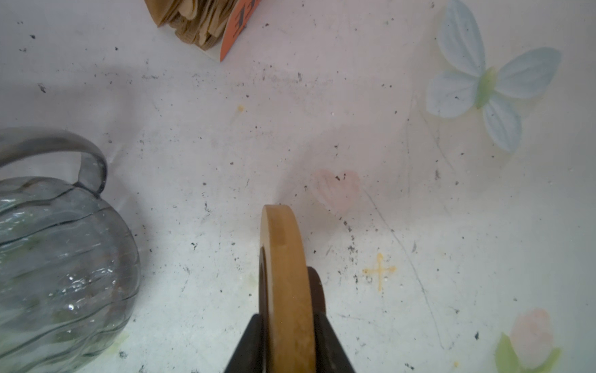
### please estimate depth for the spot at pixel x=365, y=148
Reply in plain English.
From the lens, the spot at pixel x=365, y=148 is about 17.3 centimeters away.

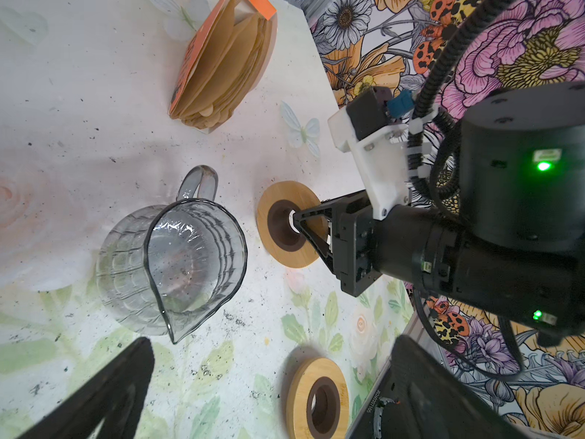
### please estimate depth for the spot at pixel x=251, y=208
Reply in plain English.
From the lens, the spot at pixel x=251, y=208 is about 33.2 centimeters away.

